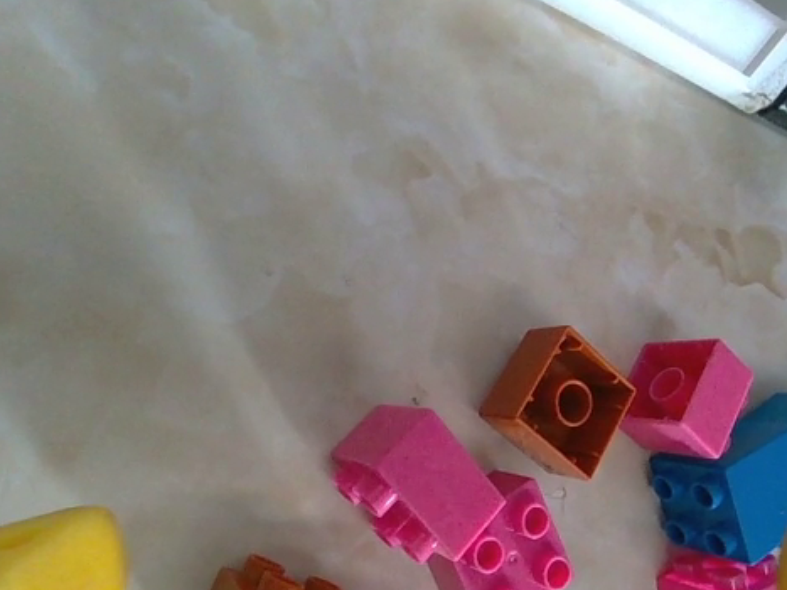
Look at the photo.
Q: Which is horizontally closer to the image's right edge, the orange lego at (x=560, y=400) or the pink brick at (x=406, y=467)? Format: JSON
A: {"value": "the orange lego"}
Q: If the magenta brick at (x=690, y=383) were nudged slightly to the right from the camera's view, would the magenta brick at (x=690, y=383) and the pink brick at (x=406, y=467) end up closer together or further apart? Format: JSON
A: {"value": "further apart"}
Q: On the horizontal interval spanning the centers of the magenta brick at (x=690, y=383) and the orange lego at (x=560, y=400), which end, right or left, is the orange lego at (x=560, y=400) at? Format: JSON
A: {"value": "left"}
